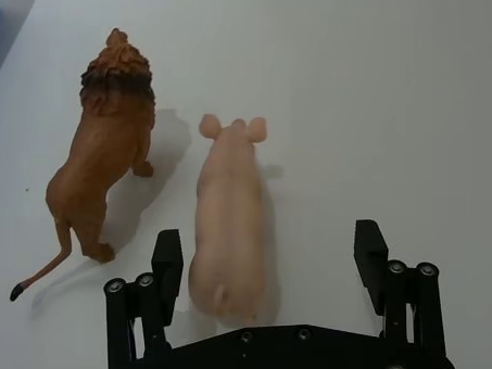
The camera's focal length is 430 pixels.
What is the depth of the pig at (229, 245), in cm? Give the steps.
Physical size ≈ 9.2 cm
Edge pixels: (225, 318), (238, 119)
Size in pixels = √((238 - 225)² + (318 - 119)²) = 199 px
Distance = focal length × physical size / size in pixels = 430 × 9.2 / 199 = 19.9 cm
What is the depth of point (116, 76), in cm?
18.6
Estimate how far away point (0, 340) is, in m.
0.186
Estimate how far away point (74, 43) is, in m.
0.282
